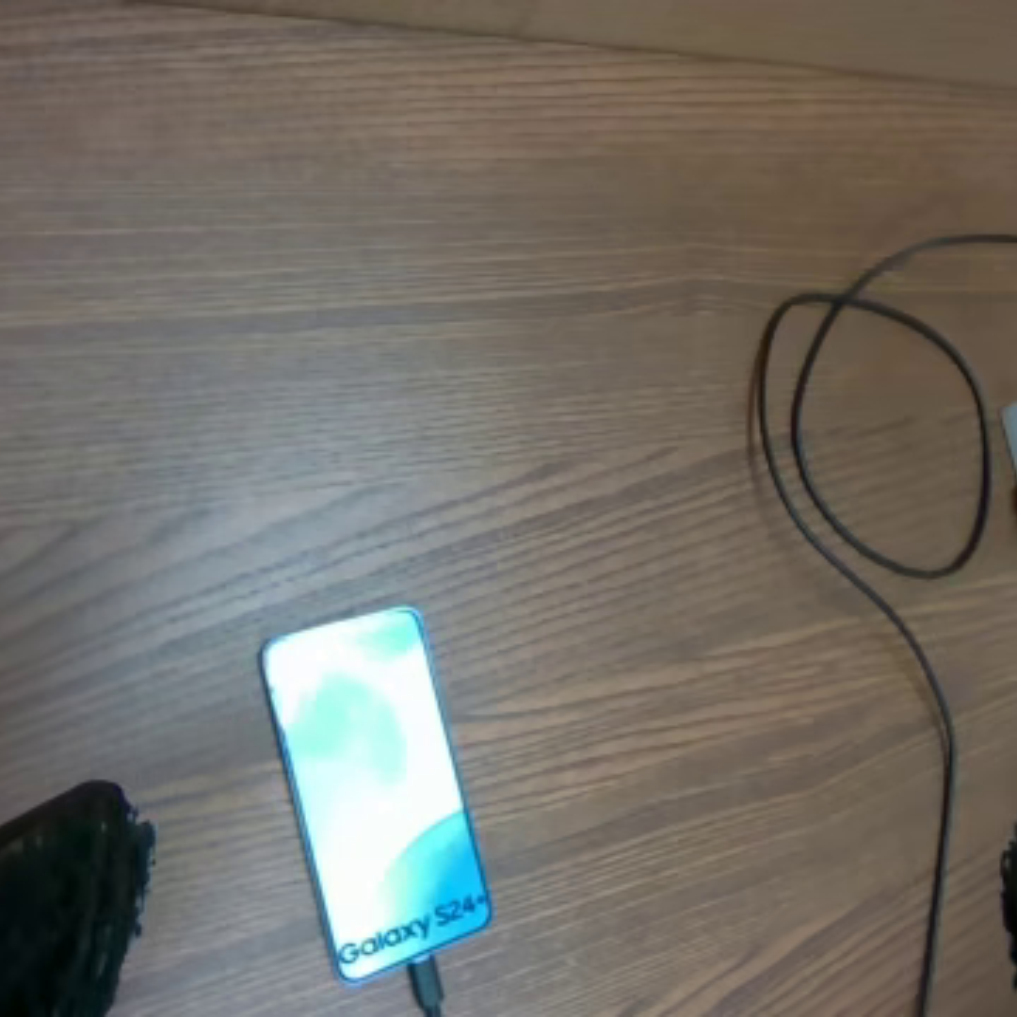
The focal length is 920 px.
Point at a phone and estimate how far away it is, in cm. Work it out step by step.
Pixel: (346, 673)
Edges: (335, 622), (418, 957)
Span in pixels = √((418 - 335)² + (957 - 622)²) = 345 px
Real span ≈ 15.9 cm
Depth = focal length · real span / span in pixels = 920 · 15.9 / 345 = 42.4 cm
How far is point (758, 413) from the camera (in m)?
0.573
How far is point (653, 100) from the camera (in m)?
0.582
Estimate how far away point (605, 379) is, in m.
0.529
